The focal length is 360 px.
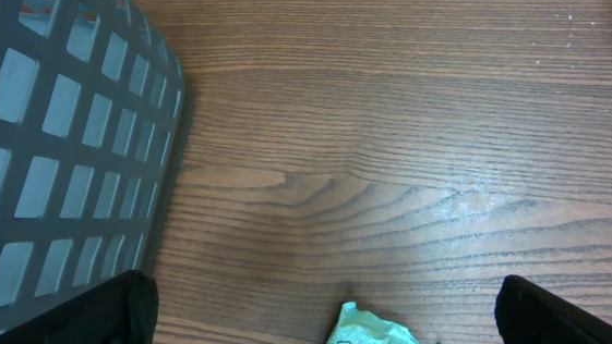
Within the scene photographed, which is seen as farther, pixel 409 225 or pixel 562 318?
pixel 409 225

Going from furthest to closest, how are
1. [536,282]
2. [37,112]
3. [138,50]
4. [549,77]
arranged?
[549,77] > [536,282] > [138,50] > [37,112]

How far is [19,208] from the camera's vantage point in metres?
0.147

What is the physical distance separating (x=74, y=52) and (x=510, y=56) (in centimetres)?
28.7

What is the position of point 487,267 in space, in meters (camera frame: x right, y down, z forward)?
(0.130, 0.069, 0.248)

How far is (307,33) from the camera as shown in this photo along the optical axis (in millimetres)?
301

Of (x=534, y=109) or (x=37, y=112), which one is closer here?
(x=37, y=112)

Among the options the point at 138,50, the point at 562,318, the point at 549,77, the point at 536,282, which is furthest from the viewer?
the point at 549,77

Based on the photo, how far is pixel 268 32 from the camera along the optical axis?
308mm

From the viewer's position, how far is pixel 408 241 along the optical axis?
0.853ft

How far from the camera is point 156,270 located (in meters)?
0.290

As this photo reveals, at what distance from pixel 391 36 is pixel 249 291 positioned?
234mm

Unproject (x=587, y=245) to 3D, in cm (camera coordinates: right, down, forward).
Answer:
(19.8, 5.2, 23.8)

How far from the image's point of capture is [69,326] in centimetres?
6.9

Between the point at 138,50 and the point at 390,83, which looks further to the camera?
the point at 390,83

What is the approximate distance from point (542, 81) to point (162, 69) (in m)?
0.277

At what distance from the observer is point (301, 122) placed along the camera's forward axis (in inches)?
11.38

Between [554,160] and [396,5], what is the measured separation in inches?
6.87

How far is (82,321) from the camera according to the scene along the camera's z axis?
72 millimetres

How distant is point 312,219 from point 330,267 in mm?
38

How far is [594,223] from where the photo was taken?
0.239 metres

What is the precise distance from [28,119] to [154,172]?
4.09 inches

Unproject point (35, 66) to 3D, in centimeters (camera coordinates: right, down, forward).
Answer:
(-10.5, -4.1, 14.2)
